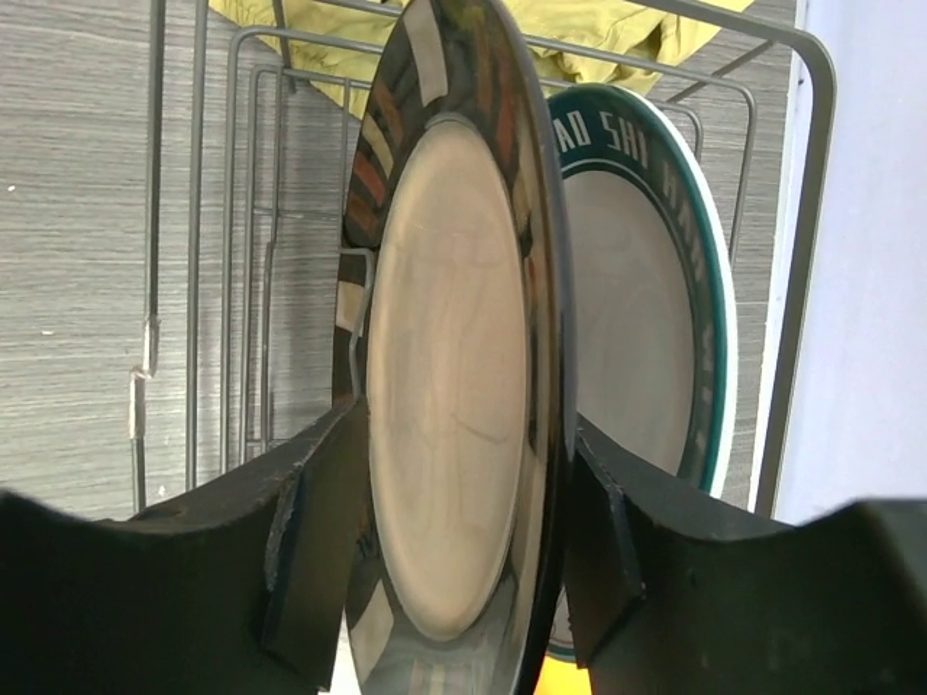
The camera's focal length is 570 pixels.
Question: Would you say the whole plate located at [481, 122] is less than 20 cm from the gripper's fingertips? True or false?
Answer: True.

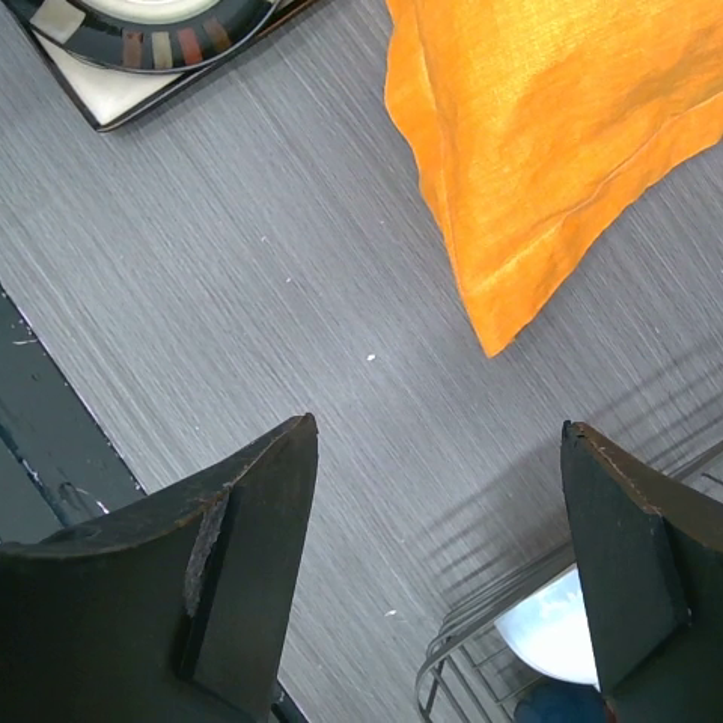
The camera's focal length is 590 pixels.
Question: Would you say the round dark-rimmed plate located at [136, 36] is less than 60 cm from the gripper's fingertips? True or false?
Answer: True.

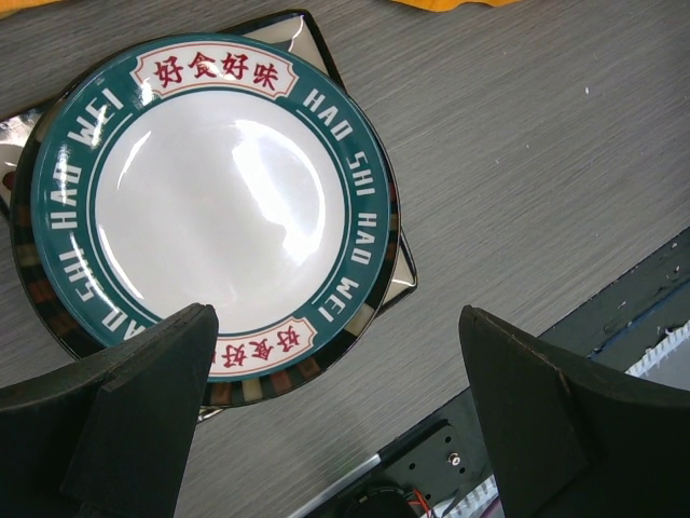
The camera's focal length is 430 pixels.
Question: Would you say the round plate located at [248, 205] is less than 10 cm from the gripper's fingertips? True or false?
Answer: False.

